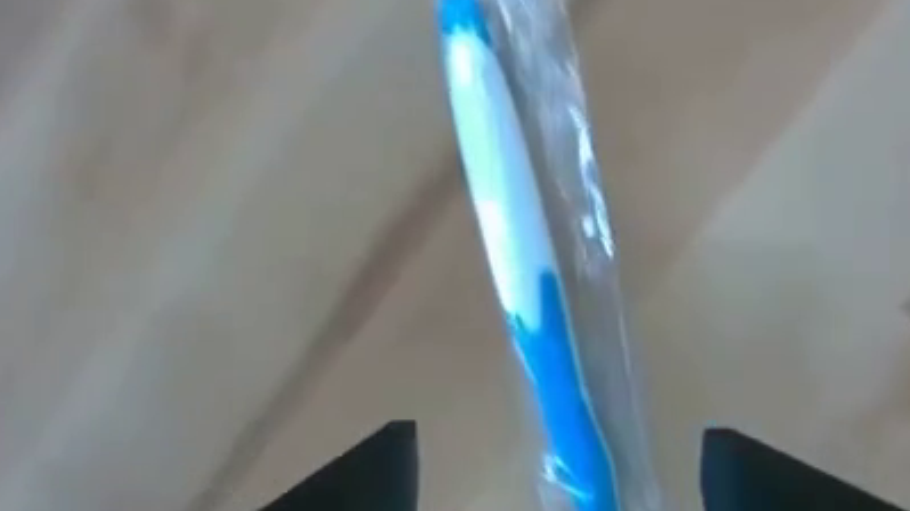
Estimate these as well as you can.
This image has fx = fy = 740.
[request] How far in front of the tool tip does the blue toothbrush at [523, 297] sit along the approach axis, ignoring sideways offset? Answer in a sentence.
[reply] To be level with the blue toothbrush at [523, 297], the gripper must still advance 4.6 cm.
